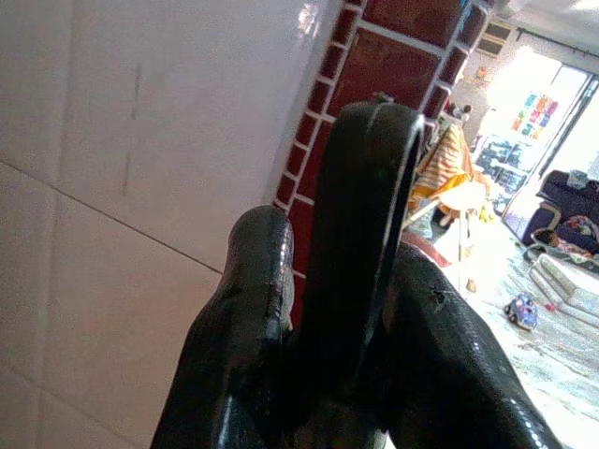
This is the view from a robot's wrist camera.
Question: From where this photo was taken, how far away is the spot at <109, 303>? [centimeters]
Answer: roughly 31.4 cm

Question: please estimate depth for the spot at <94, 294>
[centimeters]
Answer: roughly 31.6 cm

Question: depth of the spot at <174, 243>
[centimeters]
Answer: roughly 27.1 cm

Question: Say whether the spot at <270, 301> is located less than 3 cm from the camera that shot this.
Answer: no

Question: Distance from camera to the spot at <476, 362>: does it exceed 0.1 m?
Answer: no

